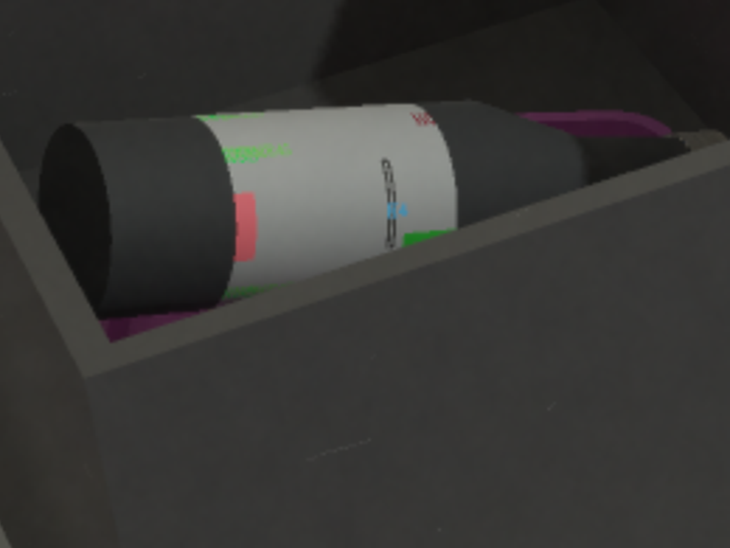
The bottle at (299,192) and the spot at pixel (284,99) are 22.4 cm apart.
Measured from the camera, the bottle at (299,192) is 92.9 cm away.
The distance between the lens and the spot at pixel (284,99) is 115.0 cm.
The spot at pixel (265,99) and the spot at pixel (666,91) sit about 15.1 cm from each other.
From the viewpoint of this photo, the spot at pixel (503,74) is 114.7 cm away.
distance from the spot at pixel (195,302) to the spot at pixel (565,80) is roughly 25.7 cm
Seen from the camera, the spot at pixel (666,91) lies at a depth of 112.7 cm.
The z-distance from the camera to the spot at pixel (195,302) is 93.1 cm.
